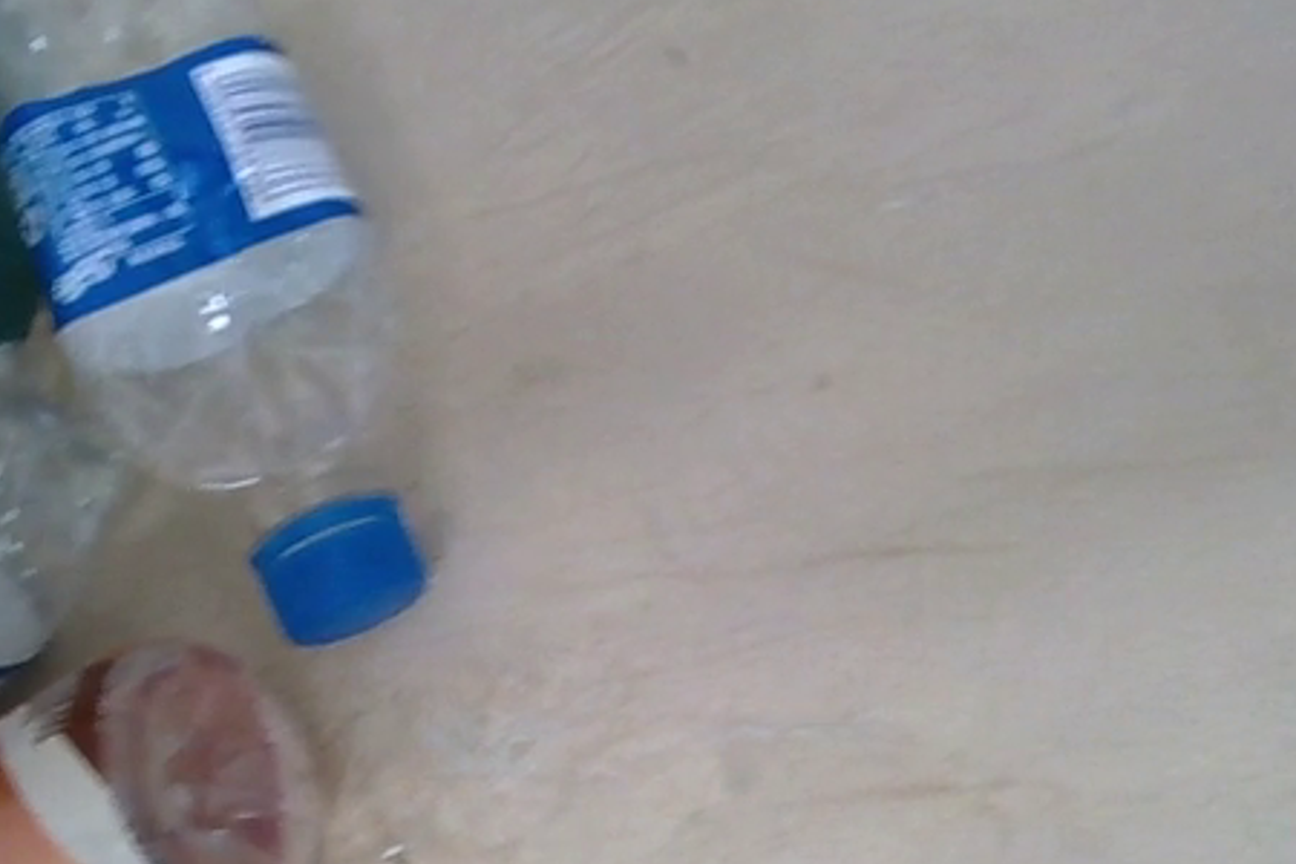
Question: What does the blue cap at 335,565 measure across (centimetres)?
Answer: 3.0 centimetres.

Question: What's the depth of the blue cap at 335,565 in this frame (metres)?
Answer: 0.209 metres.

